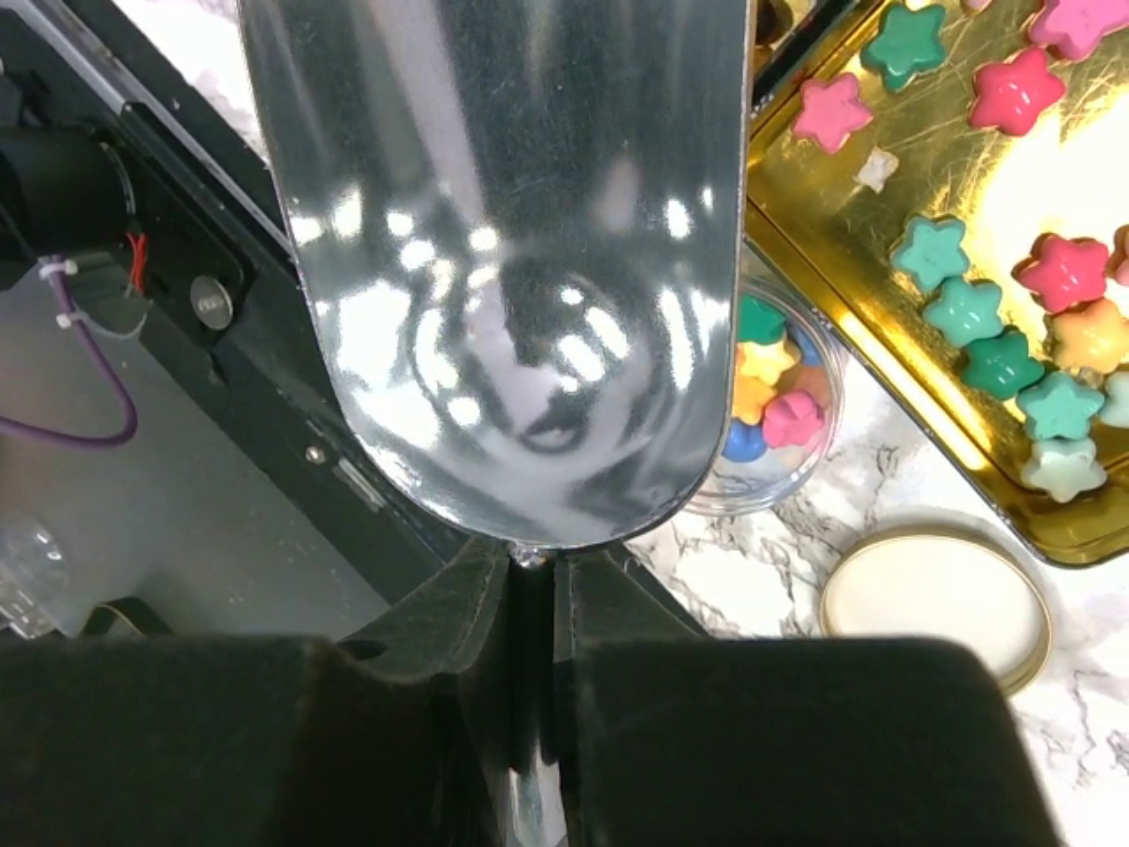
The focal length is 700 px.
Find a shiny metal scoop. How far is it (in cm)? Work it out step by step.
Pixel: (507, 175)
Edge pixels: (302, 274), (736, 274)
Span in the image = 736 - 302 = 434 px
Real span ≈ 5.6 cm
Distance = focal length · real span / span in the image = 700 · 5.6 / 434 = 9.0 cm
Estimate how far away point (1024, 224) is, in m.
0.220
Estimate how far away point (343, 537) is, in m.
0.421
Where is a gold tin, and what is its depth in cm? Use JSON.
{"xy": [817, 224], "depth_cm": 24.5}
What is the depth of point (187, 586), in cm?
51.9
